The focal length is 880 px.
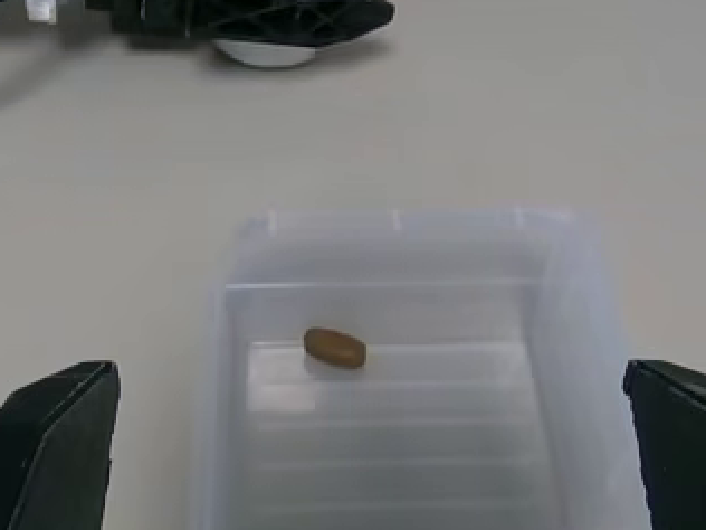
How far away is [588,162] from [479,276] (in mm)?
83

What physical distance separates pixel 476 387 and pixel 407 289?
40 mm

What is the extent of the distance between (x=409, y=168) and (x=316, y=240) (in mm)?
72

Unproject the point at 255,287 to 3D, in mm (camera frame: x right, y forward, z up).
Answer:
(-30, 268, -7)

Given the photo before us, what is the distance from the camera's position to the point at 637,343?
0.894ft

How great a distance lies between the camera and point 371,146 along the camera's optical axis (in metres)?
0.337

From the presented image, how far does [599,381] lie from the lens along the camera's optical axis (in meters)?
0.250

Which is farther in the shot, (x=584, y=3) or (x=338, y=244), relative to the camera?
(x=584, y=3)

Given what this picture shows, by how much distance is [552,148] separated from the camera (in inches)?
13.36

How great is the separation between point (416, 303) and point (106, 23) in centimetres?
20.8

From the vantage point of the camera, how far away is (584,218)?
0.313m

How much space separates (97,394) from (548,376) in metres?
0.172

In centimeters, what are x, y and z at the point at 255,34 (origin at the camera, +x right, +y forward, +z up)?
(-3.8, 34.2, 8.8)

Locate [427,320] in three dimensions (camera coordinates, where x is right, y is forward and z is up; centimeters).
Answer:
(2.3, 27.3, -1.7)

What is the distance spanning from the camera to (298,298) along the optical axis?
272 mm

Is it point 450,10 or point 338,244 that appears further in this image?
point 450,10

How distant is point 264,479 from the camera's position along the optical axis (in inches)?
9.22

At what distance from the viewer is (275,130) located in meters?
0.342

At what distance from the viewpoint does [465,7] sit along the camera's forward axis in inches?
16.07

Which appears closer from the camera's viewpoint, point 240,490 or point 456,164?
point 240,490

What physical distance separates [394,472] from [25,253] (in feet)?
0.480
